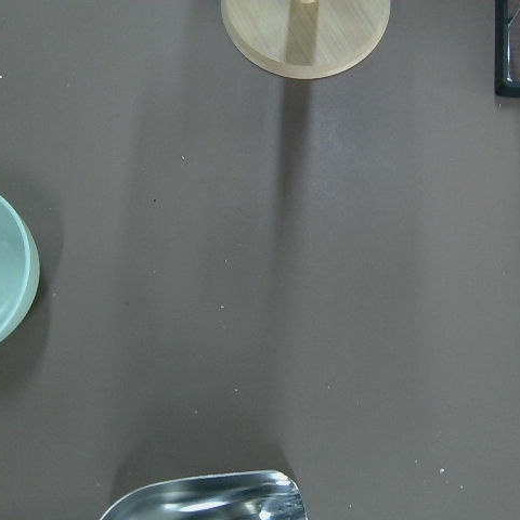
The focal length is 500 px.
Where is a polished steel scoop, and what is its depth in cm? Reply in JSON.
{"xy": [252, 495], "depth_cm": 35.1}
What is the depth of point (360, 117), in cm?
43.3
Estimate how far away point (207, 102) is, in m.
0.436
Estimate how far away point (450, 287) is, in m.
0.400
